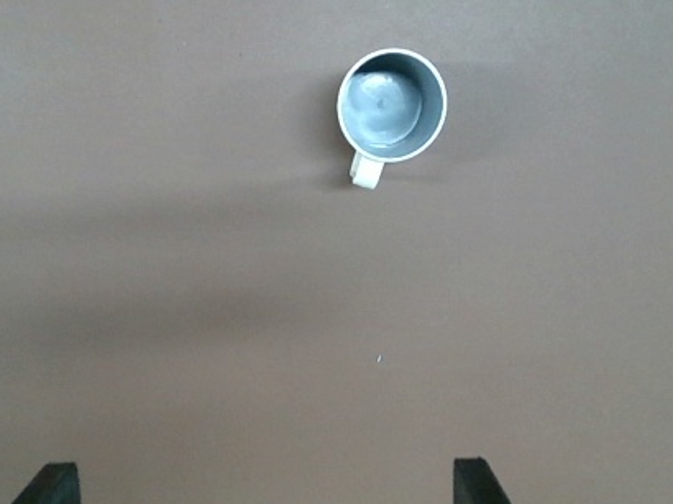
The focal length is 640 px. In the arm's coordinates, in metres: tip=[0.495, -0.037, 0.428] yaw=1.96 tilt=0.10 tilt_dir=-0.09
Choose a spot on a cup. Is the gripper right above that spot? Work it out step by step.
Cup: pixel (393, 100)
Going straight down, the gripper lands at: (316, 207)
Offset right in the image ≈ 0.070 m
Offset up in the image ≈ 0.096 m
Image right, in the arm's axes = (cos(yaw), sin(yaw)) = (cos(1.96), sin(1.96)) = (-0.379, 0.925)
Image up, in the arm's axes = (-sin(yaw), cos(yaw)) = (-0.925, -0.379)
Move = offset right × image right + offset up × image up = 0.070 × (-0.379, 0.925) + 0.096 × (-0.925, -0.379) = (-0.115, 0.028) m
Goal = tip + move = (0.495, -0.037) + (-0.115, 0.028) = (0.380, -0.009) m
Length of the move = √((-0.115)² + 0.028²) = 0.118 m
Lined up (within 0.02 m)? 0.118 ≥ 0.02, so no
